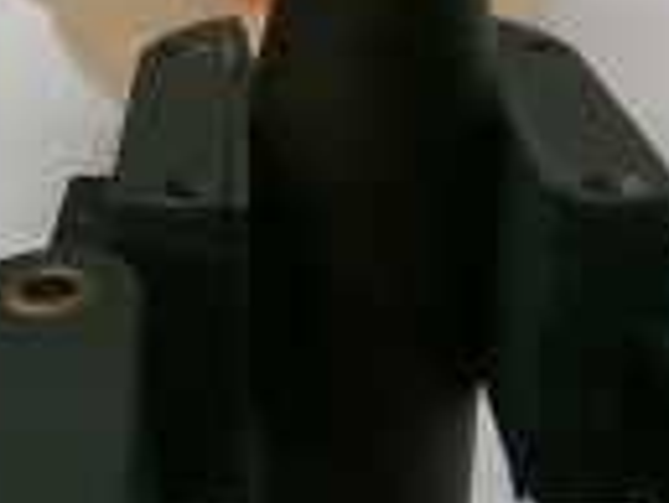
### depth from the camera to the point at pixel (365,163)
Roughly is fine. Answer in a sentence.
Its depth is about 0.09 m.

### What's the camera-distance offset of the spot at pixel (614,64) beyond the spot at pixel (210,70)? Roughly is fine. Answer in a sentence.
My estimate is 0.16 m.

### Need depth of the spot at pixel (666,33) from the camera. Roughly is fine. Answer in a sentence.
The spot at pixel (666,33) sits about 0.25 m away.

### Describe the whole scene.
A dark, rounded, upright object fills the middle of a blurry close-up, with dark green-black gripper parts on either side of it. The background is pale, with a cream or peach-coloured shape and a hint of orange partly visible behind at the top.

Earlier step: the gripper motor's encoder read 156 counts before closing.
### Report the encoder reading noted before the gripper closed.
The encoder read 156 counts before the gripper closed.

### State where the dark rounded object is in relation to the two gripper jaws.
Between the two jaws.

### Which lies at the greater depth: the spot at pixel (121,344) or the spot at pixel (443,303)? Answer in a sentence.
The spot at pixel (443,303) is the more distant one.

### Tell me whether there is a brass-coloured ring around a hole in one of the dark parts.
Yes, a dark part at the left has a brass-coloured ring around its hole.

